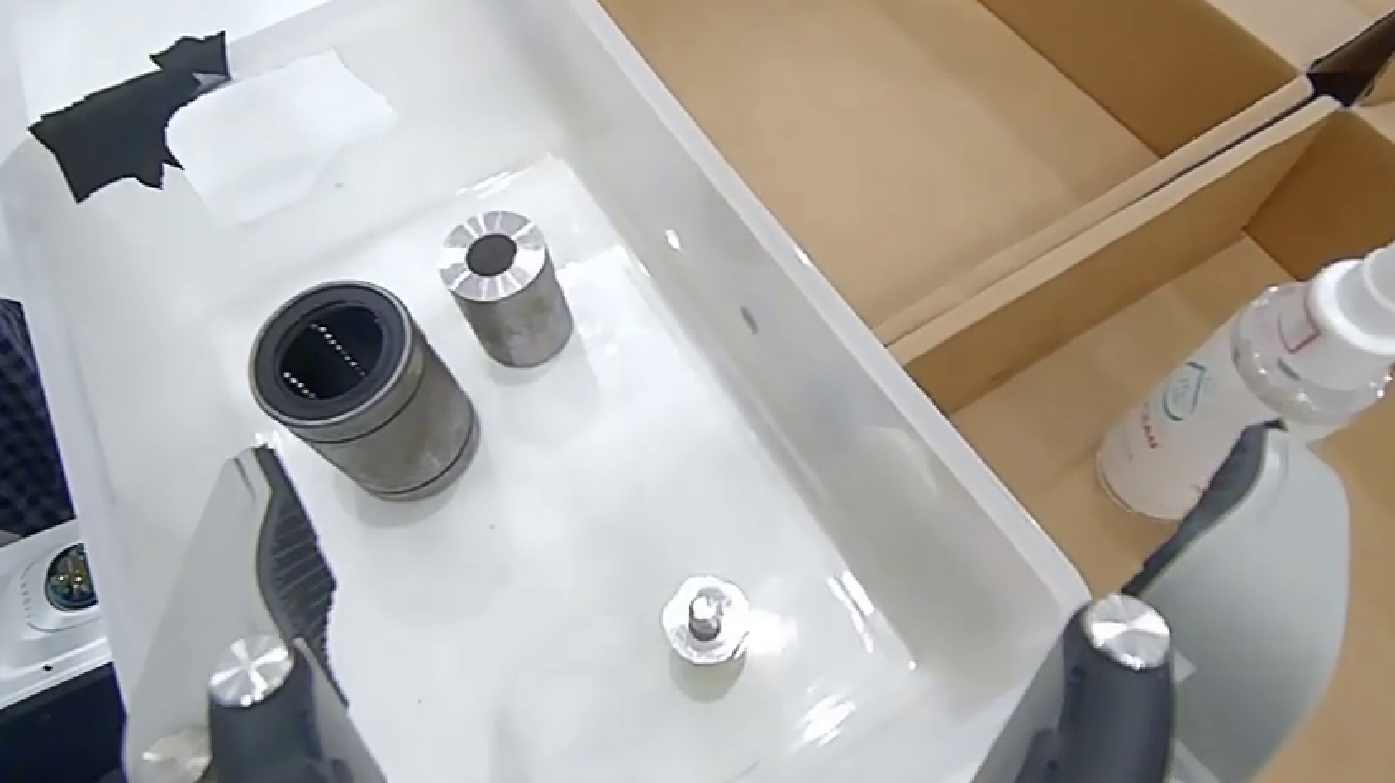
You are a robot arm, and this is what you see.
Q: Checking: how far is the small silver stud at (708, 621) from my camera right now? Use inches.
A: Approximately 9 inches
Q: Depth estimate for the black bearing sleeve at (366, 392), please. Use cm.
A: Approximately 23 centimeters
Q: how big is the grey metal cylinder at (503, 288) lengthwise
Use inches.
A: Approximately 2 inches
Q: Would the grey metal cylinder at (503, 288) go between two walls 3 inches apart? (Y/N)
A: Y
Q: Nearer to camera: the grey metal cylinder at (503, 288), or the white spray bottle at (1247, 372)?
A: The white spray bottle
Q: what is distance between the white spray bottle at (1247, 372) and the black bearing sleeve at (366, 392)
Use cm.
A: Approximately 24 centimeters
